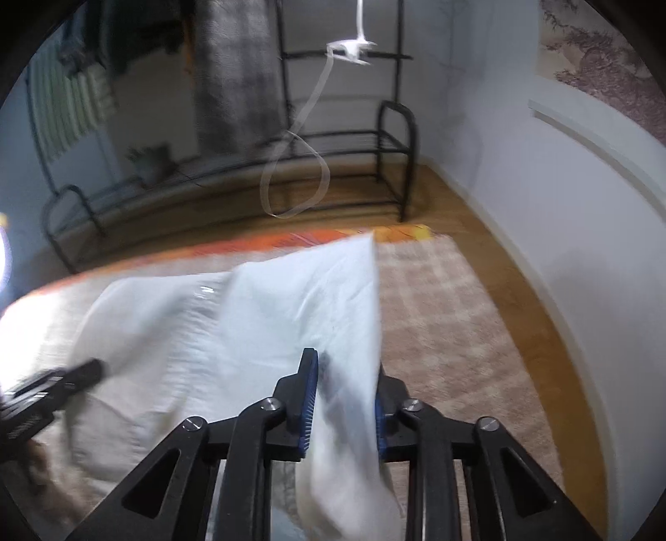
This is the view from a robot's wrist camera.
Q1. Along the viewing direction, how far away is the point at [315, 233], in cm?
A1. 32.7 centimeters

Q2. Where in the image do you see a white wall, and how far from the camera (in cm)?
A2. [520, 187], 63.6 centimeters

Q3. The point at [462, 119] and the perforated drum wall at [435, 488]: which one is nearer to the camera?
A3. The camera can't see the perforated drum wall from here.

